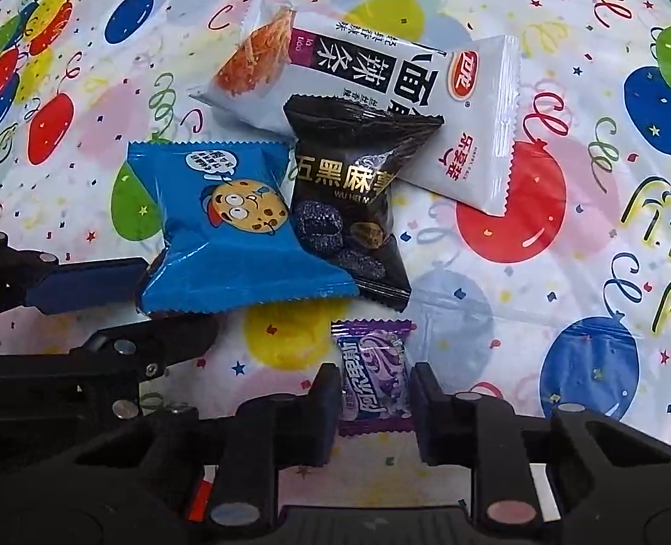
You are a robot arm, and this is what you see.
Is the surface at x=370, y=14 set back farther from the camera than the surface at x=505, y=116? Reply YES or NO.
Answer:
YES
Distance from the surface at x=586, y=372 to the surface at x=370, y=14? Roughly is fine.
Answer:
19 centimeters
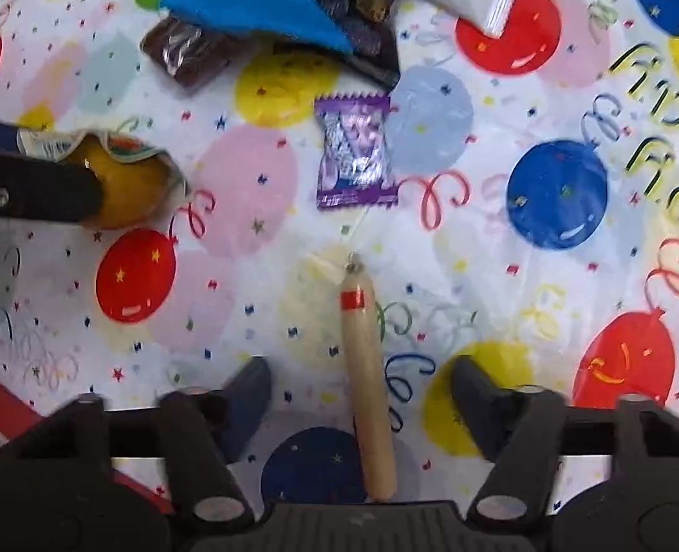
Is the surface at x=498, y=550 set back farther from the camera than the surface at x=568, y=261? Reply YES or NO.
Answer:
NO
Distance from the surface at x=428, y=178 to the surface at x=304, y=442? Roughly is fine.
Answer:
11 centimeters
